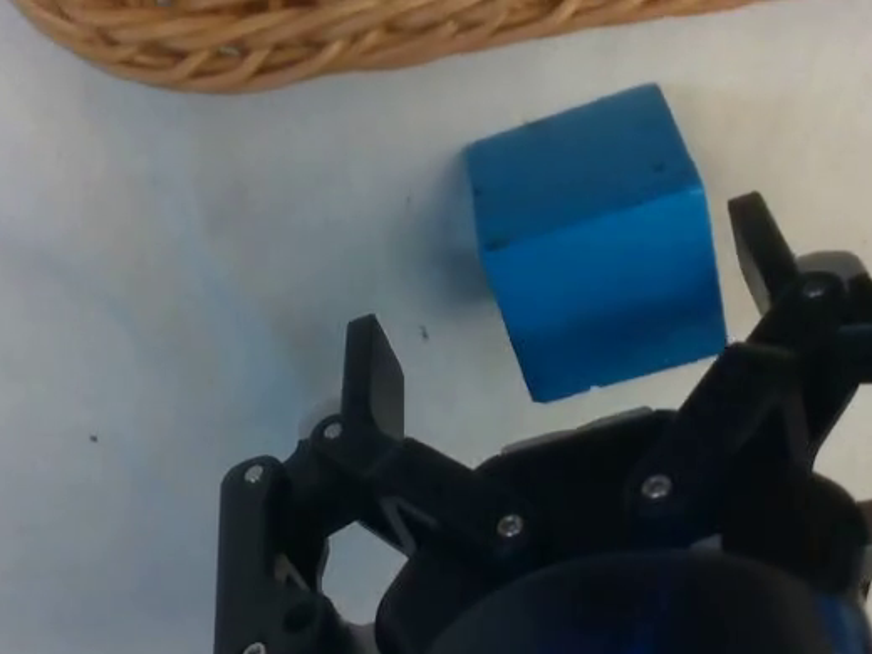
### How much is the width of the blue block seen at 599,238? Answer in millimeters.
Roughly 49 mm

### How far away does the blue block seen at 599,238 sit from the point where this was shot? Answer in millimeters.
Roughly 222 mm

